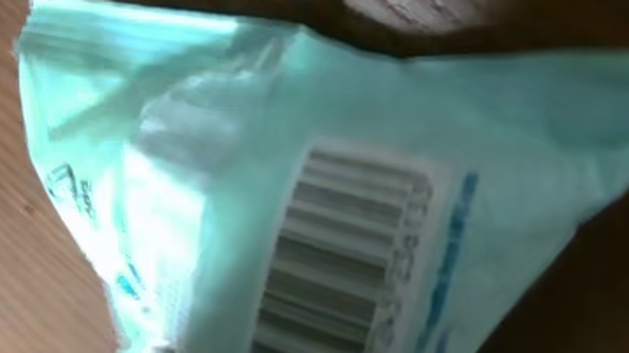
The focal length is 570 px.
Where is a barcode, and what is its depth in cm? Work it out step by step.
Pixel: (348, 234)
Endpoints: (275, 249), (396, 284)
Span in pixels = √((396 − 275)² + (284 − 249)²) = 126 px
True span ≈ 1.4 cm
Distance = focal length × true span / span in pixels = 570 × 1.4 / 126 = 6.3 cm
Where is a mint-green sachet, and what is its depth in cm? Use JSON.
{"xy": [320, 195], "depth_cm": 6.7}
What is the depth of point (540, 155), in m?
0.06
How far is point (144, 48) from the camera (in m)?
0.09
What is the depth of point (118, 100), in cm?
8.9
